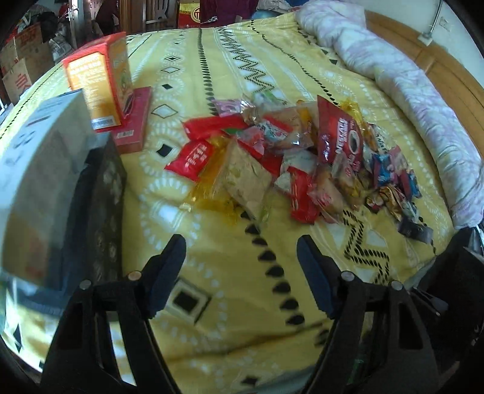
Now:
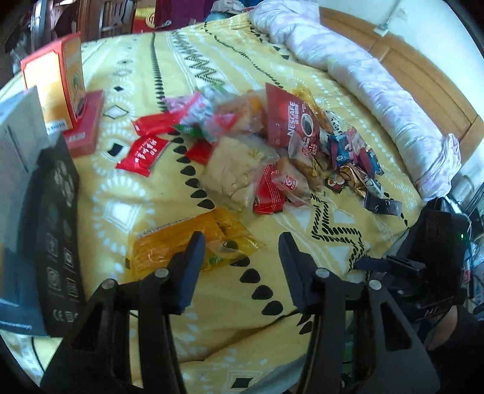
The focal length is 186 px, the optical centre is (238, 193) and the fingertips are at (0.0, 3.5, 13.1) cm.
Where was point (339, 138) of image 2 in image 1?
[382, 158]
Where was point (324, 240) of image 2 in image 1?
[354, 261]
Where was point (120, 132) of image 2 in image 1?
[169, 133]
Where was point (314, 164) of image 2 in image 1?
[356, 183]
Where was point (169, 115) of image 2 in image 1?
[219, 119]
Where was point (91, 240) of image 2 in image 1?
[136, 235]
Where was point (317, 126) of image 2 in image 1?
[362, 143]
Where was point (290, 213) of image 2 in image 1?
[328, 230]
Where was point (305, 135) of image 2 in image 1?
[351, 153]
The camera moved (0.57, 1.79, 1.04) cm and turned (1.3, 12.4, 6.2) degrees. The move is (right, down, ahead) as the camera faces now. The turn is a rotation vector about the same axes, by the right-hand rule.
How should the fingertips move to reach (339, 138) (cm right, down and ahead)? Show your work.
In image 1: (382, 158)
Lens distortion: too large to triangulate
Depth by eye ~ 26.1 cm
Right of the camera ~ 16.2 cm
Down from the camera ~ -8.8 cm
Offset = (right, down, depth) - fingertips = (16.2, -8.8, 26.1) - (0.0, 3.5, 13.1) = (16.2, -12.3, 13.0) cm
Between the fingers? no
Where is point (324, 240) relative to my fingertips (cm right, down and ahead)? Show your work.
In image 1: (354, 261)
Lens distortion: too large to triangulate
Depth by eye ~ 19.9 cm
Right of the camera ~ 10.1 cm
Down from the camera ~ 5.6 cm
Offset = (right, down, depth) - fingertips = (10.1, 5.6, 19.9) - (0.0, 3.5, 13.1) = (10.1, 2.1, 6.8) cm
Between the fingers? no
